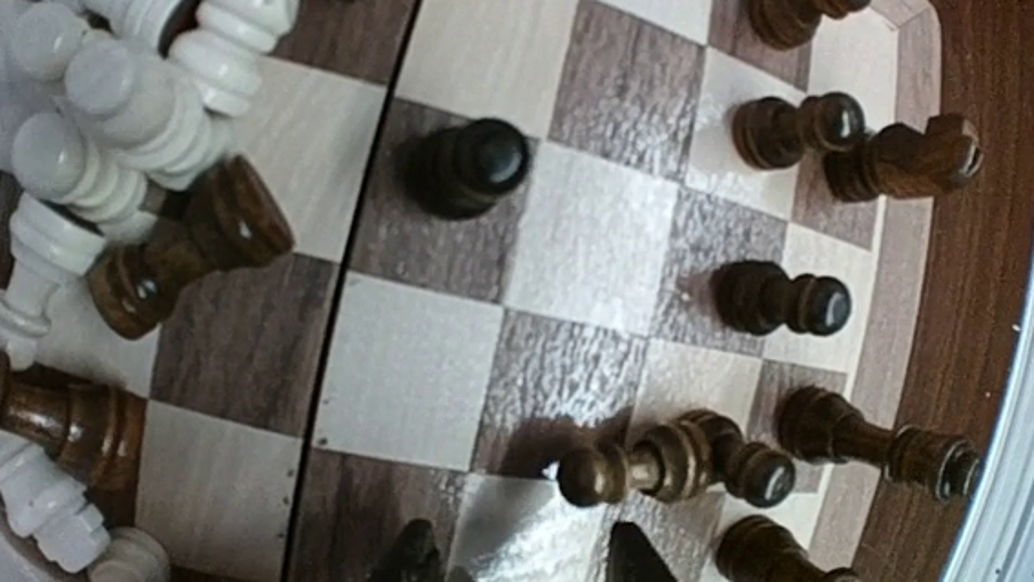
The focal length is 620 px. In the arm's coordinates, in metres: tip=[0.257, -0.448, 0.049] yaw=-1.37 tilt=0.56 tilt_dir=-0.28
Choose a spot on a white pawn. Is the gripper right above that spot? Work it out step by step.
White pawn: pixel (130, 577)
Where the gripper would land: (504, 520)
Error right in the image ≈ -0.066 m
Error up in the image ≈ -0.005 m
Image right, in the arm's axes = (cos(yaw), sin(yaw)) = (cos(-1.37), sin(-1.37)) = (0.199, -0.980)
Image up, in the arm's axes = (-sin(yaw), cos(yaw)) = (0.980, 0.199)
Move = error right · image right + error up · image up = -0.066 · (0.199, -0.980) + (-0.005) · (0.980, 0.199) = (-0.018, 0.064) m
Target = tip + move = (0.257, -0.448) + (-0.018, 0.064) = (0.239, -0.384) m
Length of the move = √((-0.018)² + 0.064²) = 0.066 m
Lined up (within 0.02 m)? 0.066 ≥ 0.02, so no
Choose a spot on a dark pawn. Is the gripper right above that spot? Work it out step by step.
Dark pawn: pixel (759, 300)
Where the gripper would land: (504, 520)
Error right in the image ≈ 0.048 m
Error up in the image ≈ 0.041 m
Image right, in the arm's axes = (cos(yaw), sin(yaw)) = (cos(-1.37), sin(-1.37)) = (0.199, -0.980)
Image up, in the arm's axes = (-sin(yaw), cos(yaw)) = (0.980, 0.199)
Move = error right · image right + error up · image up = 0.048 · (0.199, -0.980) + 0.041 · (0.980, 0.199) = (0.050, -0.039) m
Target = tip + move = (0.257, -0.448) + (0.050, -0.039) = (0.307, -0.487) m
Length of the move = √(0.050² + (-0.039)²) = 0.063 m
Lined up (within 0.02 m)? 0.063 ≥ 0.02, so no
